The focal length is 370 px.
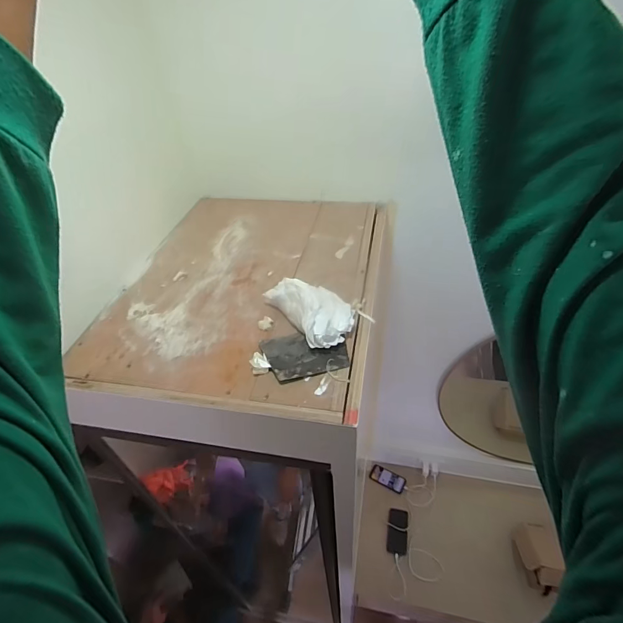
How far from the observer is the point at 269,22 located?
2.599ft

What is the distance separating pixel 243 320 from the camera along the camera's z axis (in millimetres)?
675

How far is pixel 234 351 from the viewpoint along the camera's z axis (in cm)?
62.6

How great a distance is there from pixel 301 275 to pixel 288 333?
0.167 metres

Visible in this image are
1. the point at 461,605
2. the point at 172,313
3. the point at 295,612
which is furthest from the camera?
the point at 295,612

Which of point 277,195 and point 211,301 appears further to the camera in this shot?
point 277,195

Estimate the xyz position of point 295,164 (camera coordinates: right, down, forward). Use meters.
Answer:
(-0.040, -0.377, 0.956)

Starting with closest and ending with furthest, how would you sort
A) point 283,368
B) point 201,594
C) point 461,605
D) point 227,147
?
1. point 283,368
2. point 227,147
3. point 461,605
4. point 201,594

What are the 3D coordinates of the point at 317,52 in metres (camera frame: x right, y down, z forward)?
(0.013, -0.568, 0.820)

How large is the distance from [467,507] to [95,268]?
1.655 m

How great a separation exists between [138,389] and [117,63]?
2.148ft

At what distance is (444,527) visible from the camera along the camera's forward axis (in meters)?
1.588

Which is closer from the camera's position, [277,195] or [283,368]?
[283,368]

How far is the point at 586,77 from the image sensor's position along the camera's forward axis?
17.8cm

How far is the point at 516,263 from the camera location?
0.216 m

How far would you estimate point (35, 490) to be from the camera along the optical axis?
7.72 inches

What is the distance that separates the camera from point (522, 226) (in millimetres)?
209

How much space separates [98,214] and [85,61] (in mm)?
286

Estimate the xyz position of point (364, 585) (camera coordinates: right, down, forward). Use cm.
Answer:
(21.5, 110.0, 150.2)

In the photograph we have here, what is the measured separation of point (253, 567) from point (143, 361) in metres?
1.758

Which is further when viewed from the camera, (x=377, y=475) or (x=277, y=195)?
(x=377, y=475)

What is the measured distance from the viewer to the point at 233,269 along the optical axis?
31.35 inches

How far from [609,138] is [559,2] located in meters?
0.070
